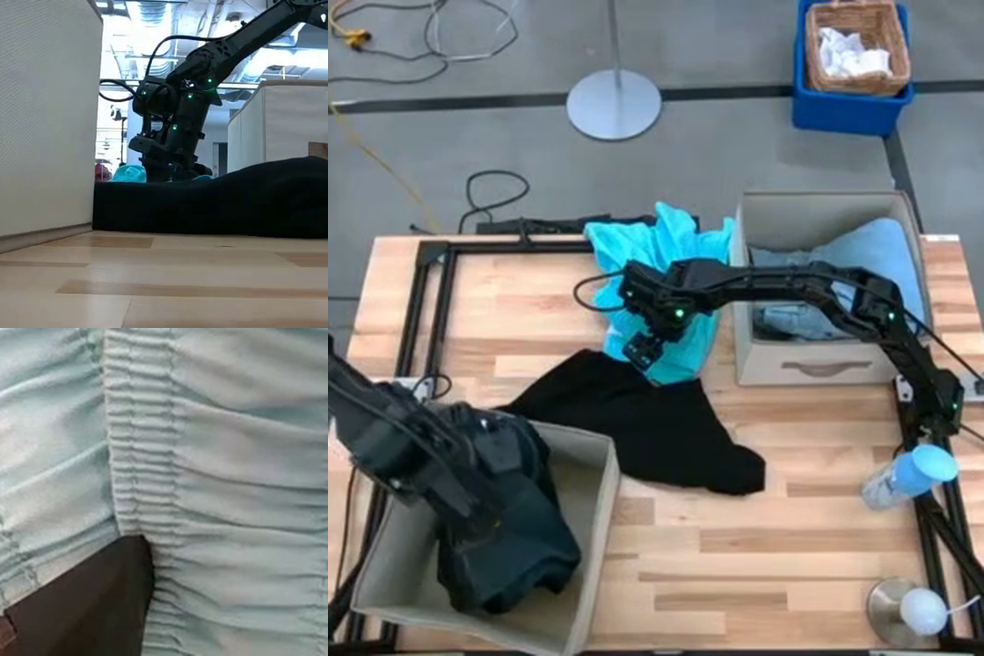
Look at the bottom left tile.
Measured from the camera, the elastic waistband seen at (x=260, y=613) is 0.10 metres away.
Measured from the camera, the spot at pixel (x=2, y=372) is 0.11 metres away.
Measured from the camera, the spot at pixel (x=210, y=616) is 0.10 metres away.
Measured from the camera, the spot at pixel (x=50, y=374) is 0.10 metres away.
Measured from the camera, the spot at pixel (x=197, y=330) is 0.09 metres away.
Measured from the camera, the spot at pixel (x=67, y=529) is 0.11 metres away.
